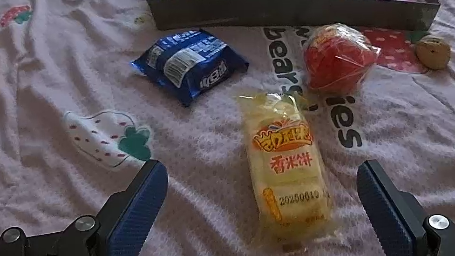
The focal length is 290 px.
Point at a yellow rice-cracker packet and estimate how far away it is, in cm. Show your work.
Location: (287, 172)
Edge pixels: (250, 173), (321, 156)
Apparent size = sqrt((321 - 250)^2 + (173 - 156)^2) = 73 px
Real size: about 4.1 cm
Depth = focal length * real size / apparent size = 290 * 4.1 / 73 = 16.3 cm
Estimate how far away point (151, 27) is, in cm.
27.7
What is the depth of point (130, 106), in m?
0.207
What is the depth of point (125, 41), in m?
0.256
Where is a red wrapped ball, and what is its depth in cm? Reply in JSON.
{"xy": [339, 58], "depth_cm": 18.4}
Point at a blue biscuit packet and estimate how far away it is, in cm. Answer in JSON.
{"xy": [189, 65], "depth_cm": 21.0}
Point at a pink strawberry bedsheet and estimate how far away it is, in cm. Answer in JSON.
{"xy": [36, 93], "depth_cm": 20.2}
